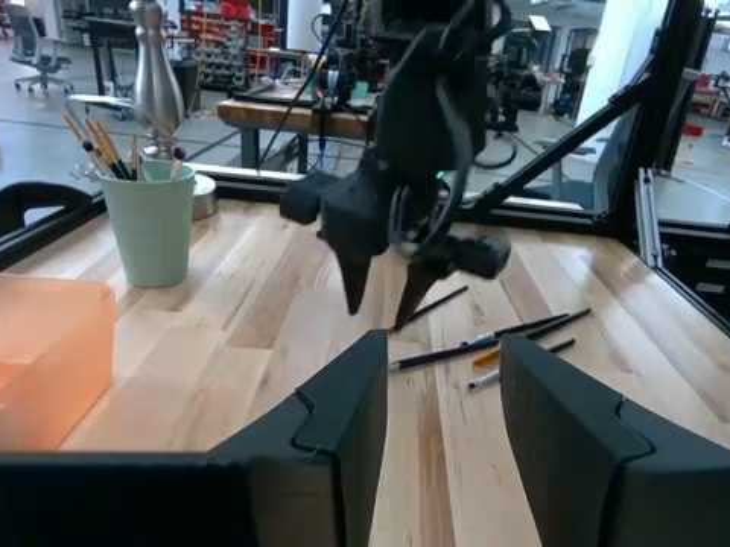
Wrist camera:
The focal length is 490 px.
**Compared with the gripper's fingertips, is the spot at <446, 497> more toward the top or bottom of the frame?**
bottom

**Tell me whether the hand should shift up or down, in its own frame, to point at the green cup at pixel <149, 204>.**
down

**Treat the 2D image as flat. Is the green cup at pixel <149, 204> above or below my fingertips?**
above

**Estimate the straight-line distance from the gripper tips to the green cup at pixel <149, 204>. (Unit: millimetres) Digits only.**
411

